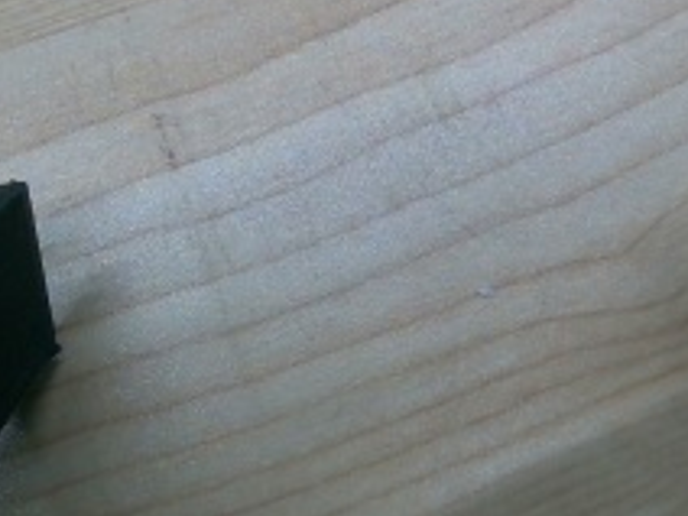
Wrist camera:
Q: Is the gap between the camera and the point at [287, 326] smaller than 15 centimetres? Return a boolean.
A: True
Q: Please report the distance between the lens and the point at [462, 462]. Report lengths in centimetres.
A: Approx. 10.3 centimetres.
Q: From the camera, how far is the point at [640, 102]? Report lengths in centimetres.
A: Approx. 12.0 centimetres.
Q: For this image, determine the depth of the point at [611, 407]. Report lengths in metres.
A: Approx. 0.106 metres.
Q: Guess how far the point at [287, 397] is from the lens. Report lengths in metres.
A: Approx. 0.105 metres.
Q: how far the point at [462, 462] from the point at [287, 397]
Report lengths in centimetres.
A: Approx. 2.7 centimetres.
